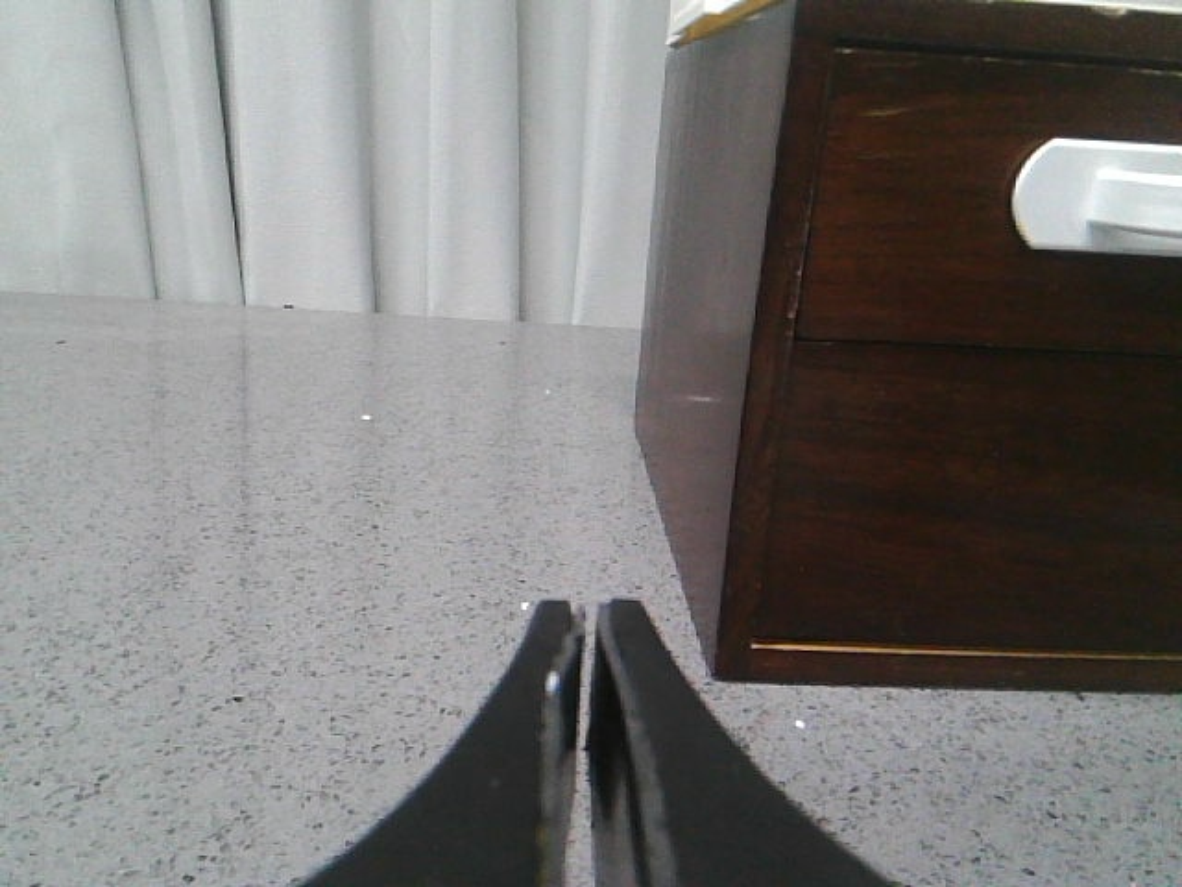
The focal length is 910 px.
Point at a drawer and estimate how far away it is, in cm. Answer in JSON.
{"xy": [916, 257], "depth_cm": 26.0}
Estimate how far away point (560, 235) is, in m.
0.740
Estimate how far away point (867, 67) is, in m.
0.244
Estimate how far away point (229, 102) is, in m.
0.698
